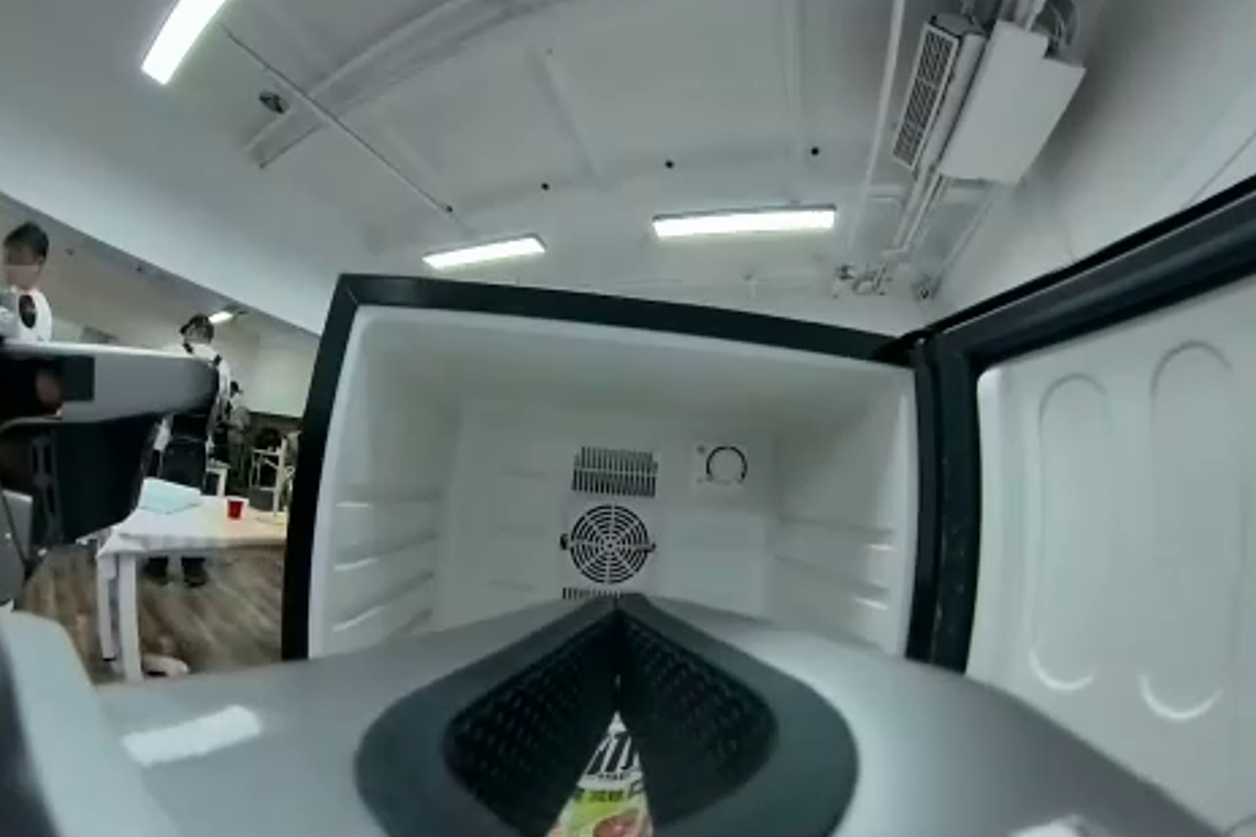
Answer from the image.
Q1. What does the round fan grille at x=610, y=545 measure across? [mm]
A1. 86 millimetres

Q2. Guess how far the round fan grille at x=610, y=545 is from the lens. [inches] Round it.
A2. 16 inches

